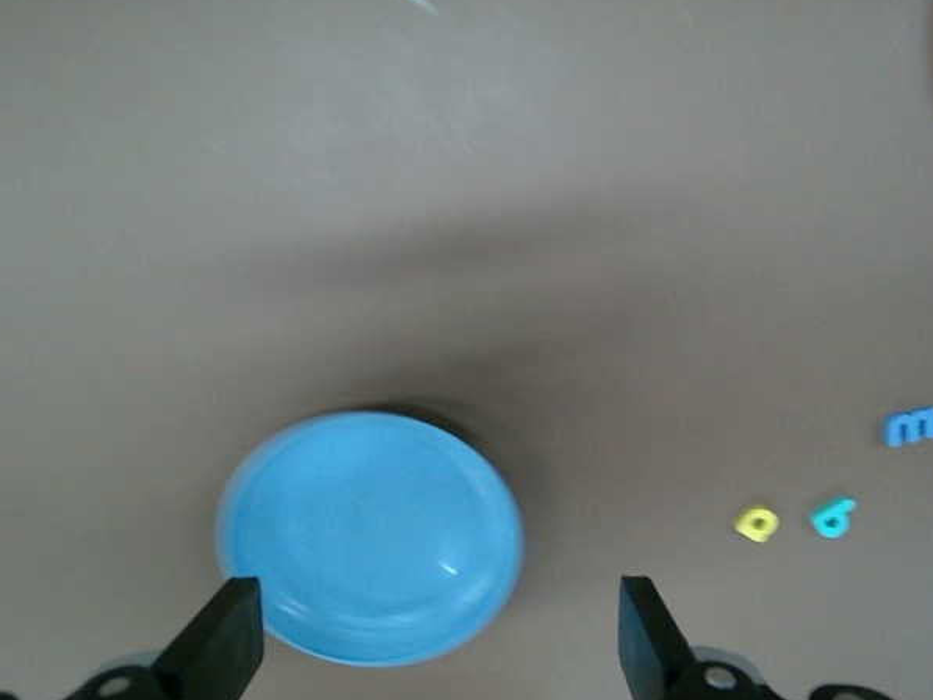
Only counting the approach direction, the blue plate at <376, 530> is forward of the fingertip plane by 10.0 inches.
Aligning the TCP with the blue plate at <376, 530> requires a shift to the left.
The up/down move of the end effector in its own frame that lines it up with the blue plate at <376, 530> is 3.1 inches down.
